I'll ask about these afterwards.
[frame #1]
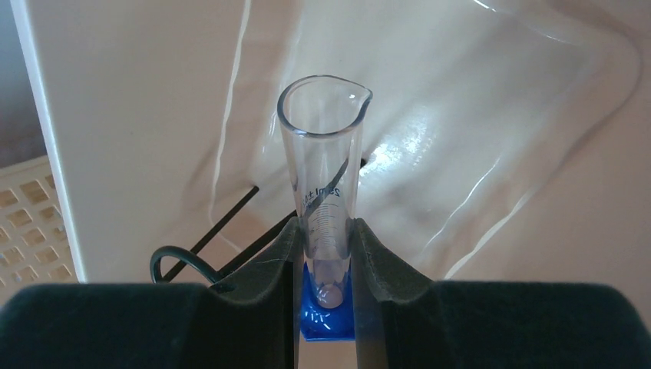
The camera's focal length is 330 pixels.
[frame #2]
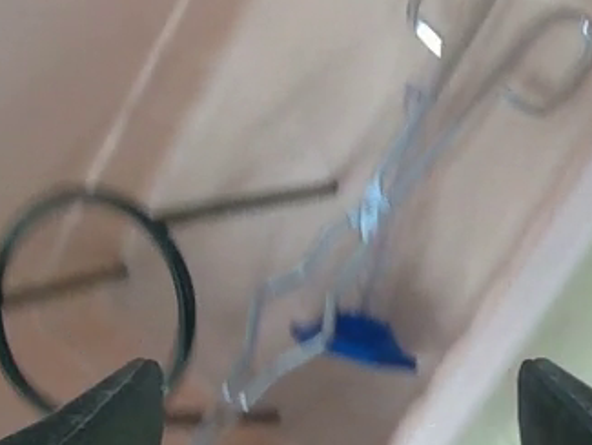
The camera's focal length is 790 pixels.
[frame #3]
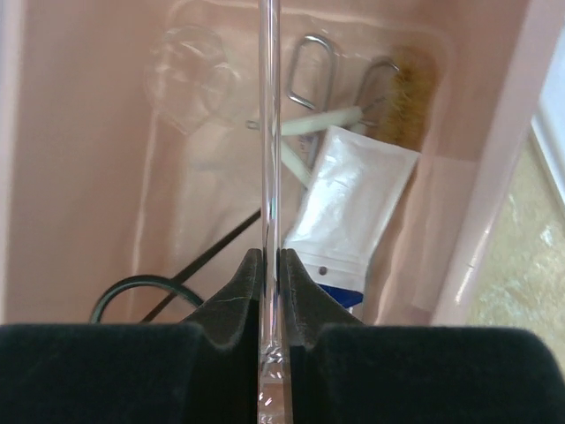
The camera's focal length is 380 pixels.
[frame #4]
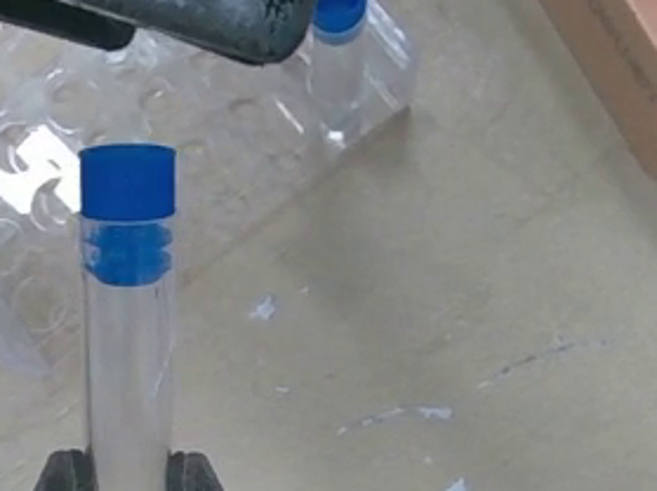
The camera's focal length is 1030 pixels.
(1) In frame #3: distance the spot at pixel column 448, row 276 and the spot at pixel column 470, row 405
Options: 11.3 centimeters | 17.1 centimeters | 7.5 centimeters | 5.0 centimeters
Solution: 11.3 centimeters
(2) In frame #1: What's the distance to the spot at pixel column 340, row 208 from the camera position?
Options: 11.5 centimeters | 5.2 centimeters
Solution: 11.5 centimeters
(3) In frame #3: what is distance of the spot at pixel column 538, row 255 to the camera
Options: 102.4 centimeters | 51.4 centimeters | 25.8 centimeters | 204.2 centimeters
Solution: 25.8 centimeters
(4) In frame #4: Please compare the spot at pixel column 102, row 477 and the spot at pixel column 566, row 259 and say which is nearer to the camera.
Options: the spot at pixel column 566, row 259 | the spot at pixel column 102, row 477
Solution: the spot at pixel column 102, row 477
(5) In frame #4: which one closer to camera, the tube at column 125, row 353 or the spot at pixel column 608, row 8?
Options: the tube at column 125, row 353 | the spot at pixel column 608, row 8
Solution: the tube at column 125, row 353
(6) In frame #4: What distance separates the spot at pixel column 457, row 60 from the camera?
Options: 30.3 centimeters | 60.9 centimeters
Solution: 30.3 centimeters
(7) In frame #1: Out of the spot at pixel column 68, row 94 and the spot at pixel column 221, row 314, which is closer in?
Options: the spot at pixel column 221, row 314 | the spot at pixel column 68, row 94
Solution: the spot at pixel column 221, row 314
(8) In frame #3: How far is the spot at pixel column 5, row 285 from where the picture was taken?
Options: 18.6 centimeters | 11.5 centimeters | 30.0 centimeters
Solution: 18.6 centimeters
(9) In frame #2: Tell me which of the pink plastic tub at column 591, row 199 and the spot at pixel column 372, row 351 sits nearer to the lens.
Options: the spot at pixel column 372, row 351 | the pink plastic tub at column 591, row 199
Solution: the pink plastic tub at column 591, row 199
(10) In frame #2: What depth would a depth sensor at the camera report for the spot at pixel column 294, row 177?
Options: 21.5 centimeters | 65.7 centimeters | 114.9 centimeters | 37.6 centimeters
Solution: 37.6 centimeters
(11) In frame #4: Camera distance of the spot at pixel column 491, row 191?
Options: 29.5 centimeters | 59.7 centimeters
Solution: 29.5 centimeters
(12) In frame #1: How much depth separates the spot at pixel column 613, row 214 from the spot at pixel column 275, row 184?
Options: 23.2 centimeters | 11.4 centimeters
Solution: 11.4 centimeters
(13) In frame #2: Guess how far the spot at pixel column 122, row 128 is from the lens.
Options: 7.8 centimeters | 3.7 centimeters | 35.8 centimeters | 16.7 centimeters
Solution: 35.8 centimeters
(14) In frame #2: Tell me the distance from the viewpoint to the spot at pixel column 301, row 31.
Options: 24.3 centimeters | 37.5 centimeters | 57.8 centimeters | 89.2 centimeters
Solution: 37.5 centimeters
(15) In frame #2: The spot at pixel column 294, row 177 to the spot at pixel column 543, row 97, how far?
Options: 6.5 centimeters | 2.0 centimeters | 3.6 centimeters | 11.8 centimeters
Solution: 11.8 centimeters
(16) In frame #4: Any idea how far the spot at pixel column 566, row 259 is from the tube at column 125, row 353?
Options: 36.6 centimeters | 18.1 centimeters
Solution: 18.1 centimeters
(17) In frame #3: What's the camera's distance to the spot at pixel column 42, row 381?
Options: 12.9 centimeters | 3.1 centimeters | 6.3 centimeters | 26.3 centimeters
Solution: 3.1 centimeters
